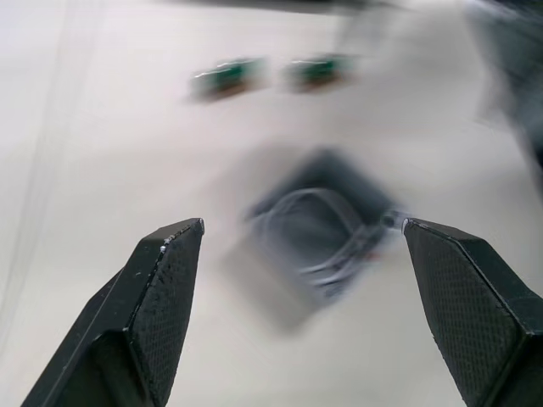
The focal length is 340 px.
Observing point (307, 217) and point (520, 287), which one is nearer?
point (520, 287)

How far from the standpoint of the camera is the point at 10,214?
22.7 cm

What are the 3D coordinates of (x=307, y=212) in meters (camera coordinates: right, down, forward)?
(0.024, 0.006, 0.233)

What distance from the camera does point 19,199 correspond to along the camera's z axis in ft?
0.760

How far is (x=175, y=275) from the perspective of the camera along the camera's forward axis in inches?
3.01

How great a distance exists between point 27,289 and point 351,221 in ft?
0.699

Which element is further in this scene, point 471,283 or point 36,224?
point 36,224

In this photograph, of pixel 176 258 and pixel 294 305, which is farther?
pixel 294 305

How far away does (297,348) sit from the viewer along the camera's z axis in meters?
0.190

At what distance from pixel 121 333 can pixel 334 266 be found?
6.74 inches

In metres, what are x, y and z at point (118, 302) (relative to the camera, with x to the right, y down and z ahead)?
(-0.028, 0.018, 0.061)

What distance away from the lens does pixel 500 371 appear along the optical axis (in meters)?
0.061

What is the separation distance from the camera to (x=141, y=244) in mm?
75

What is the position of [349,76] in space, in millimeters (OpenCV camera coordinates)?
(70, -114, 301)

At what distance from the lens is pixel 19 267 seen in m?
0.213

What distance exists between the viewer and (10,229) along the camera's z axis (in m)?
0.223

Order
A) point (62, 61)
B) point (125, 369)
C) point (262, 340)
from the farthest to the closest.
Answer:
point (62, 61) → point (262, 340) → point (125, 369)

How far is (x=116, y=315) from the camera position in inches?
2.31

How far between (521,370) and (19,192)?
28.6 centimetres

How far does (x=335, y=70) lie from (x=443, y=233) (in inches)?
10.07

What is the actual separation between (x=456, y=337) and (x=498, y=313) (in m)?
0.016

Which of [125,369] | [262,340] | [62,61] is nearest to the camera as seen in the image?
[125,369]
